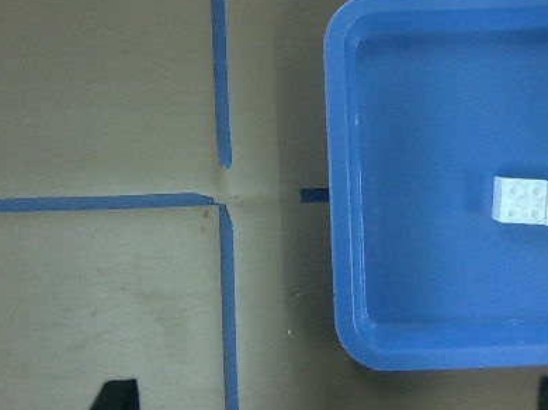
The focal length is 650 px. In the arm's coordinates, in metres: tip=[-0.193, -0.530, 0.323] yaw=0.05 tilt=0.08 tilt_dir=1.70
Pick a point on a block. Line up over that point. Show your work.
Block: pixel (520, 198)
Spot straight below the gripper: (311, 214)
Gap right in the picture ~ 0.149 m
Gap up in the picture ~ 0.013 m
Picture right, in the arm's axes = (cos(yaw), sin(yaw)) = (cos(0.05), sin(0.05)) = (0.999, 0.050)
Picture up, in the arm's axes = (-sin(yaw), cos(yaw)) = (-0.050, 0.999)
Move = gap right * picture right + gap up * picture up = 0.149 * (0.999, 0.050) + 0.013 * (-0.050, 0.999) = (0.148, 0.020) m
Target = tip + move = (-0.193, -0.530) + (0.148, 0.020) = (-0.045, -0.510) m
Length of the move = sqrt(0.148**2 + 0.020**2) = 0.149 m
Lined up already (within 0.02 m)? 0.149 >= 0.02, so no
